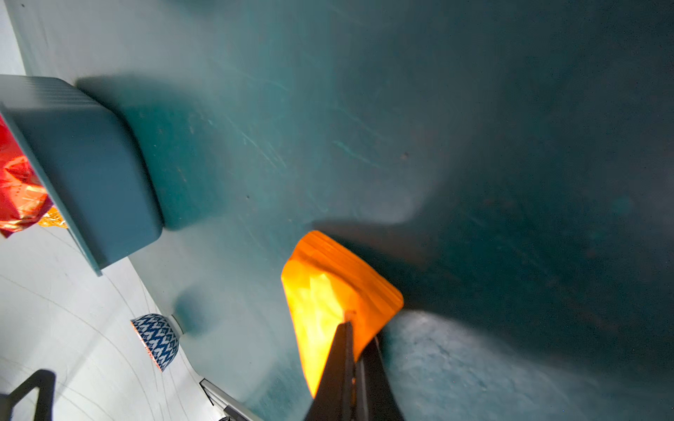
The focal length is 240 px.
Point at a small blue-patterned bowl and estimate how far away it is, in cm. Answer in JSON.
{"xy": [158, 335], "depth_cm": 46.6}
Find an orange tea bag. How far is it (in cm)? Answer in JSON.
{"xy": [335, 290], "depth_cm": 9.3}
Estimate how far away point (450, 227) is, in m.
0.078
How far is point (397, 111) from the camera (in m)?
0.075
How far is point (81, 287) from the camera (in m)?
0.557
